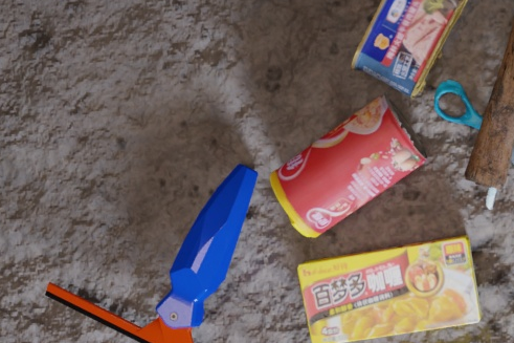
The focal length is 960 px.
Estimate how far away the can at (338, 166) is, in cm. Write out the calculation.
Endpoints: (283, 210), (405, 127)
Physical size ≈ 12.4 cm
Apparent size = √((405 - 283)² + (210 - 127)²) = 148 px
Distance from the camera = focal length × physical size / apparent size = 960 × 12.4 / 148 = 80.4 cm
